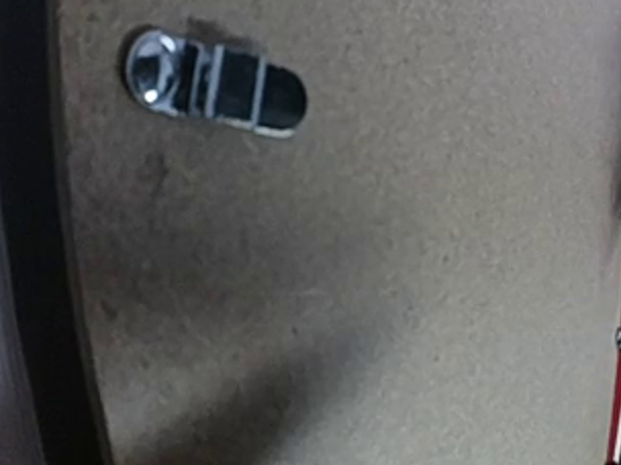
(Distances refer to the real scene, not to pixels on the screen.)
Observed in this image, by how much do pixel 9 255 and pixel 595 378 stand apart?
0.954 feet

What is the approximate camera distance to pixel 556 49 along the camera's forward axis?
0.21 meters

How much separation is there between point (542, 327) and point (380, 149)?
12.5 cm

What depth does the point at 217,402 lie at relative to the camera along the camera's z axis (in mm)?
101

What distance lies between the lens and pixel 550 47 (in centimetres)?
20.5

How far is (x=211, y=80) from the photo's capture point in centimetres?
9.0

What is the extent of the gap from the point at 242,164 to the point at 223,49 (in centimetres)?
1.7

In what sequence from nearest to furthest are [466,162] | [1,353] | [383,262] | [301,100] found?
[1,353], [301,100], [383,262], [466,162]

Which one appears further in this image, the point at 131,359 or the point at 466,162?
the point at 466,162

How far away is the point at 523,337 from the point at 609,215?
4.31 inches

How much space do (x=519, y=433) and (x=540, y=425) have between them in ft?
0.07

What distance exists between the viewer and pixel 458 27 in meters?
0.15

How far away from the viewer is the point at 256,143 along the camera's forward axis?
103 mm

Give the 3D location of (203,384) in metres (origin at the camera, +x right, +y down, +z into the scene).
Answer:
(-0.015, 0.022, 0.098)

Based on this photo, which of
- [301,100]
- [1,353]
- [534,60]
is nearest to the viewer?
[1,353]

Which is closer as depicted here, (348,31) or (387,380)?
(348,31)

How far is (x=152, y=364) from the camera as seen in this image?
90 millimetres

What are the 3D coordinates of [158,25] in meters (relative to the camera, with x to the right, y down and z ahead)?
(-0.019, -0.025, 0.083)

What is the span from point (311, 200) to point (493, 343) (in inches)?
3.90

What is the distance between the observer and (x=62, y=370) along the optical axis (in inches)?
3.42

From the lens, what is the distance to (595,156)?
0.853 feet

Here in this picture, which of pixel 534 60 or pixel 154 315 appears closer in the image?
pixel 154 315

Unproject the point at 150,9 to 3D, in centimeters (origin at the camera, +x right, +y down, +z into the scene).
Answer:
(-2.0, -2.7, 8.2)
